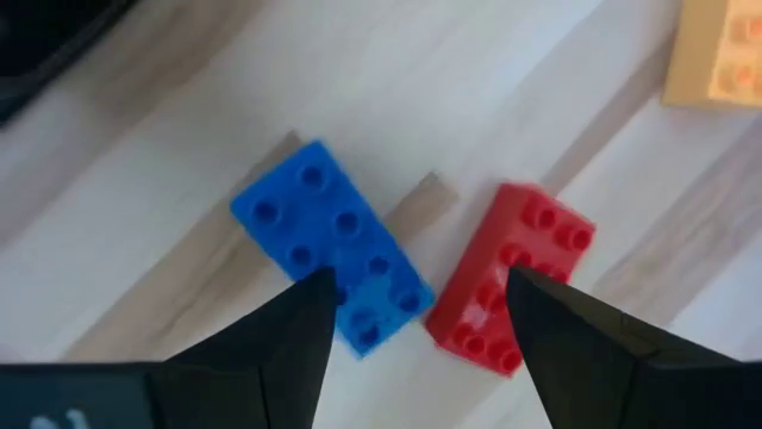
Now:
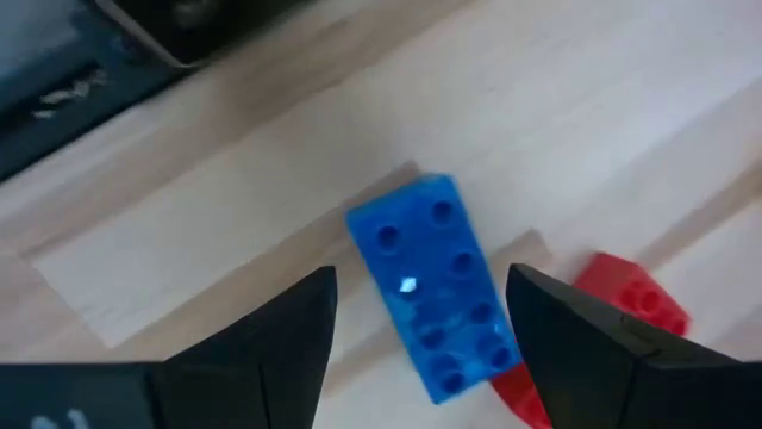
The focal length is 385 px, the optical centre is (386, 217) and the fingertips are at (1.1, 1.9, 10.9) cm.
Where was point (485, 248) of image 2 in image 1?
[378, 202]
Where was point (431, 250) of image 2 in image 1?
[314, 217]
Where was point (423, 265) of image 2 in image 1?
[310, 231]
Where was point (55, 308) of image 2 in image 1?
out of view
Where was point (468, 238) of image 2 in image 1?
[350, 197]
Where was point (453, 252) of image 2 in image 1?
[334, 213]
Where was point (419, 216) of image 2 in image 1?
[295, 186]
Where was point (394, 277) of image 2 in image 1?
[286, 248]
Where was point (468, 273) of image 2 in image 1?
[356, 230]
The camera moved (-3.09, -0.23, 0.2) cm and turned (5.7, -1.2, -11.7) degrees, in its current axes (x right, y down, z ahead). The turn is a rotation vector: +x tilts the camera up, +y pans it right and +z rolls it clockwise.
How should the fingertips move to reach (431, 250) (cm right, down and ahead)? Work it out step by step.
Match in image 1: (314, 217)
Lens distortion: small
Corrected for the turn = (314, 217) rotated by (-5.7, 1.2, 11.7) degrees = (320, 241)
Shift in x = 320 - 431 = -111 px
Pixels from centre = 320 - 386 = -66 px
Depth = (focal length × move right - pixels from centre × move ahead) / shift = (385 × (-3.09) - (-66) × 0.2) / (-111) = (-1189.65 - (-13.2)) / (-111) = -1176.45 / (-111) = 10.6 cm
Right of the camera = (x - centre x) × depth / focal length = (431 - 386) × 10.6 / 385 = 1.2 cm
Down from the camera = (y - centre y) × depth / focal length = (250 - 217) × 10.6 / 385 = 0.9 cm
Offset = (right, down, depth) - fingertips = (1.2, 0.9, 10.6) - (1.1, 1.9, 10.9) = (0.1, -1.0, -0.3) cm
Between the fingers? yes
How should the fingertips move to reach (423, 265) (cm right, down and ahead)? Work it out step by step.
Match in image 1: (310, 231)
Lens distortion: small
Corrected for the turn = (310, 231) rotated by (-5.7, 1.2, 11.7) degrees = (313, 254)
Shift in x = 313 - 423 = -110 px
Pixels from centre = 313 - 386 = -73 px
Depth = (focal length × move right - pixels from centre × move ahead) / shift = (385 × (-3.09) - (-73) × 0.2) / (-110) = (-1189.65 - (-14.6)) / (-110) = -1175.05 / (-110) = 10.7 cm
Right of the camera = (x - centre x) × depth / focal length = (423 - 386) × 10.7 / 385 = 1.0 cm
Down from the camera = (y - centre y) × depth / focal length = (265 - 217) × 10.7 / 385 = 1.3 cm
Offset = (right, down, depth) - fingertips = (1.0, 1.3, 10.7) - (1.1, 1.9, 10.9) = (-0.1, -0.6, -0.2) cm
Between the fingers? yes
